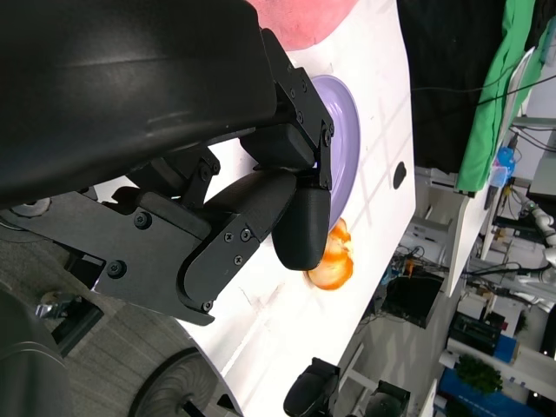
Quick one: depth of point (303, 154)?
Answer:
132mm
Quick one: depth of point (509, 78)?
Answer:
886mm
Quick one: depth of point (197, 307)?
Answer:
100mm
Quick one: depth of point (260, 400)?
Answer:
497mm
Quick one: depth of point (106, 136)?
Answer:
59mm
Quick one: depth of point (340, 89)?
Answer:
420mm
